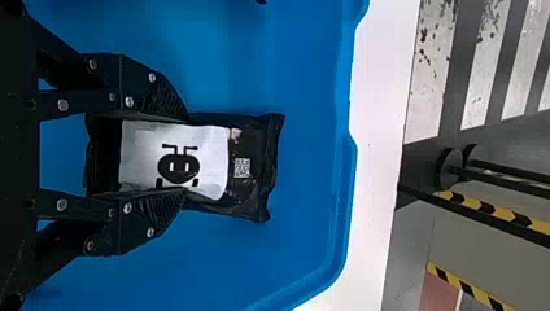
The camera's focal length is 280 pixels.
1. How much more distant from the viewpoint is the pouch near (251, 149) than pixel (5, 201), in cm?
11.6 centimetres
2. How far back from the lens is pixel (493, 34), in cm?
200.9 centimetres
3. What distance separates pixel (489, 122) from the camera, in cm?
236.2 centimetres
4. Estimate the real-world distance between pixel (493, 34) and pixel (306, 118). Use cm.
252.0 centimetres
